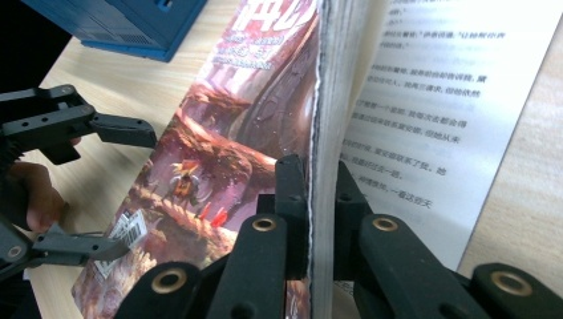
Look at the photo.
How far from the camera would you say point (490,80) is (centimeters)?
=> Looking through the camera, point (490,80) is about 11.0 centimeters away.
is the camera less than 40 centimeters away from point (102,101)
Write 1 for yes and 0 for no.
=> 1
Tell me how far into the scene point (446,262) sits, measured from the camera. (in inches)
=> The distance from the camera to point (446,262) is 3.8 inches.
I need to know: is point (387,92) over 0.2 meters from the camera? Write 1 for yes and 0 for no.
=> 0
